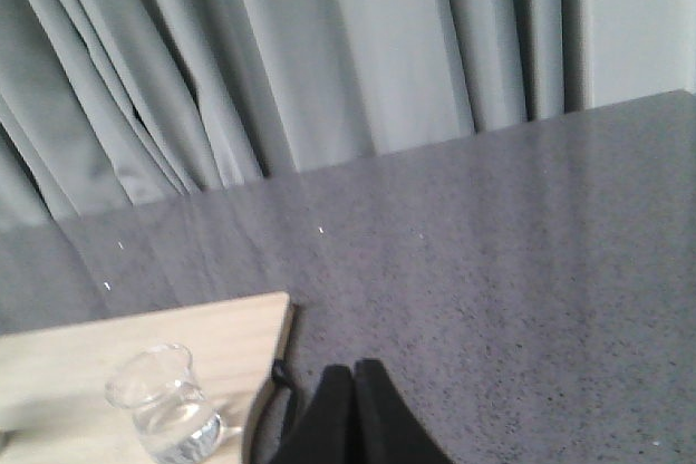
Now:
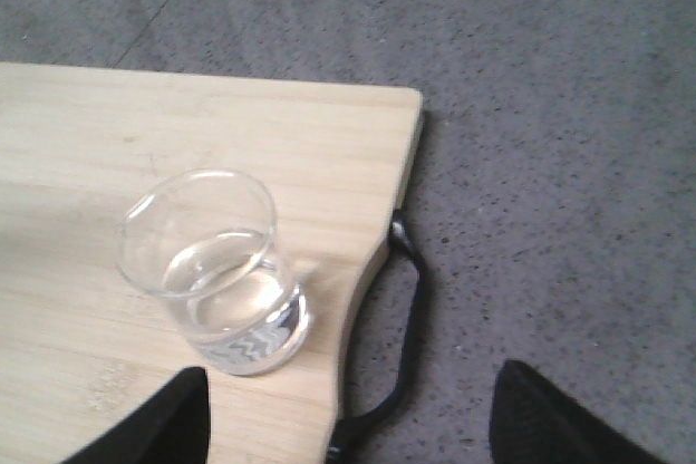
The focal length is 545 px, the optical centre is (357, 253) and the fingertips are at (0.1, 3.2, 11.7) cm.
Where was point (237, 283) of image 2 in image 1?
[178, 412]
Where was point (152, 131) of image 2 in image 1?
[115, 354]
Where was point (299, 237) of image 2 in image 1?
[215, 387]
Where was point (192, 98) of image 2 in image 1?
[141, 328]
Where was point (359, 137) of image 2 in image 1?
[252, 325]
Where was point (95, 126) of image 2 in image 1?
[77, 359]
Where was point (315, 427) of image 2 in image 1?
out of view
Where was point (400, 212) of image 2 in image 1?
[281, 362]
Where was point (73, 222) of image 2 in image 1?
[67, 416]
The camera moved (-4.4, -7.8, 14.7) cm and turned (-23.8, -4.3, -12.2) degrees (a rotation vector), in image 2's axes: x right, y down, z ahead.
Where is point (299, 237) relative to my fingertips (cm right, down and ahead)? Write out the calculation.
In image 1: (215, 387)
Lens distortion: small
Corrected for the turn = (215, 387) rotated by (23.8, 4.3, 12.2) degrees = (258, 130)
Parallax in y = 130 − 237 = -107 px
Pixels from centre = 130 − 253 = -123 px
Depth = (focal length × move down − pixels from centre × move ahead) / parallax = (545 × (-7.8) − (-123) × 14.7) / (-107) = (-4251 − (-1808.1)) / (-107) = -2442.9 / (-107) = 22.8 cm
Right of the camera = (x − centre x) × depth / focal length = (299 − 357) × 22.8 / 545 = -2.4 cm
Down from the camera = (y − centre y) × depth / focal length = (237 − 253) × 22.8 / 545 = -0.7 cm
Offset = (right, down, depth) − fingertips = (-2.4, -0.7, 22.8) − (0.1, 3.2, 11.7) = (-2.5, -3.9, 11.1) cm
If I closed now, would that point be between the fingertips? no
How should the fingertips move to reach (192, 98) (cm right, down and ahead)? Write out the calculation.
In image 1: (141, 328)
Lens distortion: small
Corrected for the turn = (141, 328) rotated by (23.8, 4.3, 12.2) degrees = (192, 55)
Parallax in y = 55 − 98 = -43 px
Pixels from centre = 55 − 253 = -198 px
Depth = (focal length × move down − pixels from centre × move ahead) / parallax = (545 × (-7.8) − (-198) × 14.7) / (-43) = (-4251 − (-2910.6)) / (-43) = -1340.4 / (-43) = 31.2 cm
Right of the camera = (x − centre x) × depth / focal length = (192 − 357) × 31.2 / 545 = -9.4 cm
Down from the camera = (y − centre y) × depth / focal length = (98 − 253) × 31.2 / 545 = -8.9 cm
Offset = (right, down, depth) − fingertips = (-9.4, -8.9, 31.2) − (0.1, 3.2, 11.7) = (-9.5, -12.1, 19.5) cm
If I closed now, would that point be between the fingertips? no
